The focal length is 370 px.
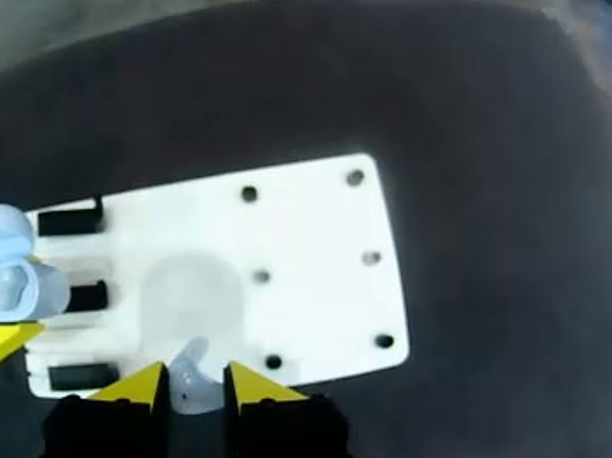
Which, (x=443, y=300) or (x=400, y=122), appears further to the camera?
(x=400, y=122)

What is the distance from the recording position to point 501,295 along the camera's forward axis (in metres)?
0.275

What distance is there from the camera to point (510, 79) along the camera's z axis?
12.59 inches

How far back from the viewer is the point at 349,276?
10.22 inches

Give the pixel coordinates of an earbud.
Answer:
(185,370)

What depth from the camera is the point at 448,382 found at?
257 mm

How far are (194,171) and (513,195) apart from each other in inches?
10.83

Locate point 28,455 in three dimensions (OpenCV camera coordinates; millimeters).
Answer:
(-221, 200, 204)

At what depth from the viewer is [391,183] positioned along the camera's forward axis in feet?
0.932

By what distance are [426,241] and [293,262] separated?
4.16 inches

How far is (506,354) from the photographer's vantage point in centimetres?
26.6

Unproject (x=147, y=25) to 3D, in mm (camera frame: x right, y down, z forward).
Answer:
(-143, -204, 298)

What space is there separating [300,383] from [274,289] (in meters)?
0.069

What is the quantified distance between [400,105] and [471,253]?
0.442 ft

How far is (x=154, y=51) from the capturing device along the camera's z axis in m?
0.292

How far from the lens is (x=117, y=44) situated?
0.291 meters

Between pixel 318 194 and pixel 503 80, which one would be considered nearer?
pixel 318 194
